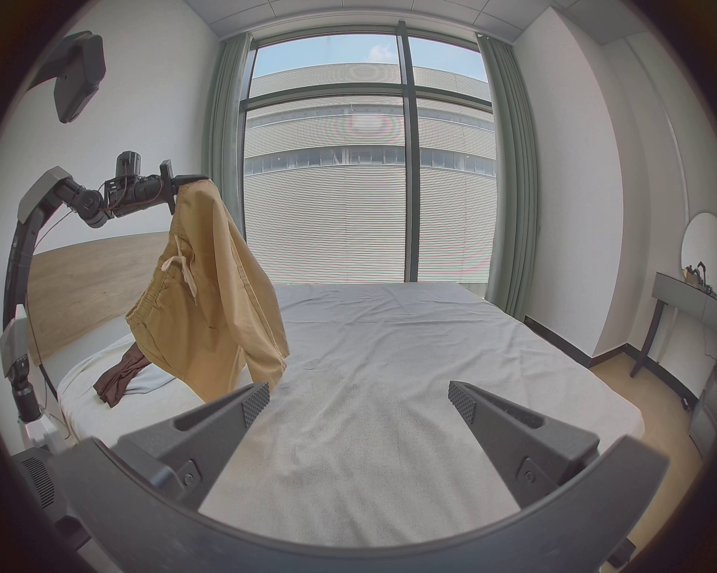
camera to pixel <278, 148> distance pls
1.346 m
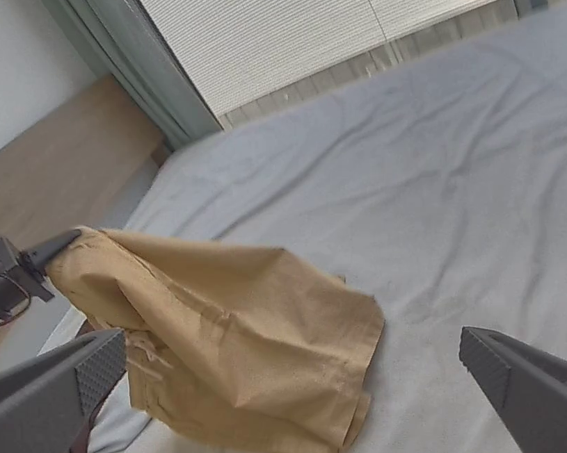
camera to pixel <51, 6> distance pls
1.194 m
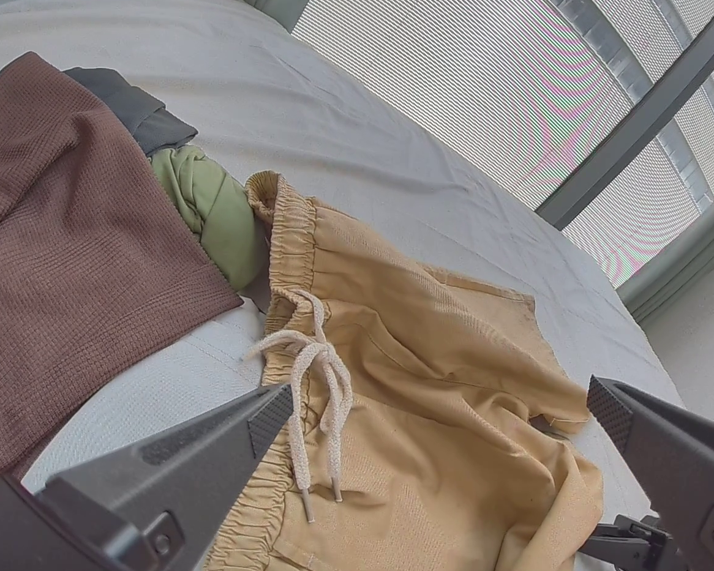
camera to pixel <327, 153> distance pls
0.454 m
